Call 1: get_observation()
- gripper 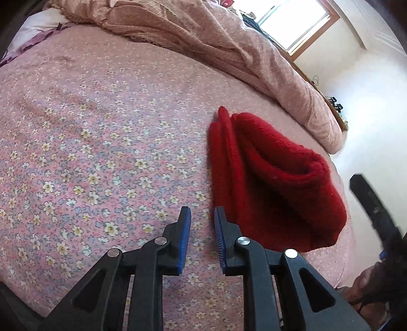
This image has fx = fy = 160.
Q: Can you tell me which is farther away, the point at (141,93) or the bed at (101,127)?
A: The point at (141,93)
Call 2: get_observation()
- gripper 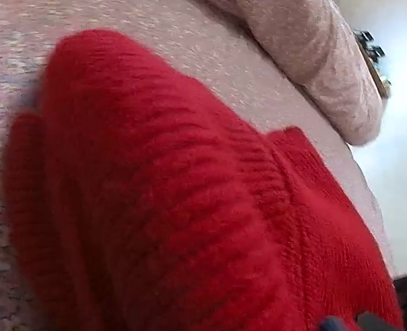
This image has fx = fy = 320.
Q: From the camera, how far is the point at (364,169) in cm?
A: Around 185.4 cm
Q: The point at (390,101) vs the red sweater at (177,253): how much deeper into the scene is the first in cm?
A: Around 183.5 cm
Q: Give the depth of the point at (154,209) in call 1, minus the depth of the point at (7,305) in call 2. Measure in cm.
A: 6.1 cm
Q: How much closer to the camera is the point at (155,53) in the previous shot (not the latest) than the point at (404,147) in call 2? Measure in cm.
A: 141.9 cm
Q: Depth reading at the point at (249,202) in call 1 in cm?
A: Around 16.6 cm
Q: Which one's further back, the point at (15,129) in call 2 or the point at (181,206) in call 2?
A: The point at (15,129) in call 2
